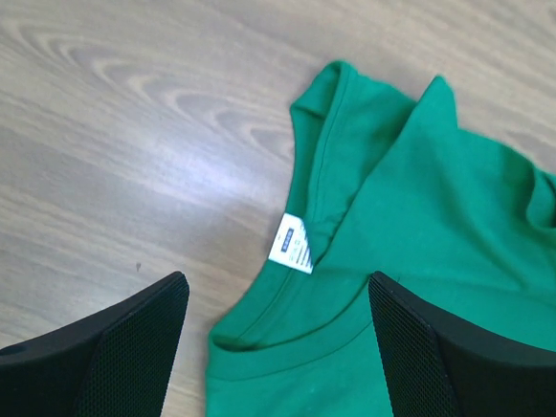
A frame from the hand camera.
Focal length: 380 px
whats the distance to the green t-shirt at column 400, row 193 from the gripper fingers
Report lengths in meters. No need to be exact.
Answer: 0.13 m.
Ignoring left-right and up-down, how far ahead of the fingers along the gripper's axis is the white label (meters)? No need to be exact.
Answer: 0.06 m.
